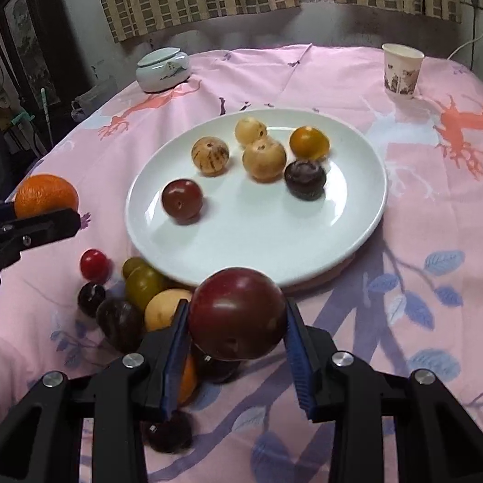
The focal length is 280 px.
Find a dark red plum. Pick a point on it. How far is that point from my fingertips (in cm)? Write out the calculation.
Where the fingertips would meet: pixel (241, 313), depth ≈ 12.9 cm
Dark red plum: pixel (238, 314), depth ≈ 10.4 cm
Forward = object depth - fingertip depth = 10.4 - 12.9 = -2.5 cm
Right of the fingertips ≈ -0.1 cm
Down from the fingertips ≈ -0.7 cm
Straight-line distance = √(forward² + right² + down²) = √((-2.5)² + (-0.1)² + (-0.7)²) = 2.6 cm
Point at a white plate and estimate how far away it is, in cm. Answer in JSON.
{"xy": [334, 230], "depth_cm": 23.0}
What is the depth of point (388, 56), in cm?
33.0
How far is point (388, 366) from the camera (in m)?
0.157
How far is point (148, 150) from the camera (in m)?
0.396
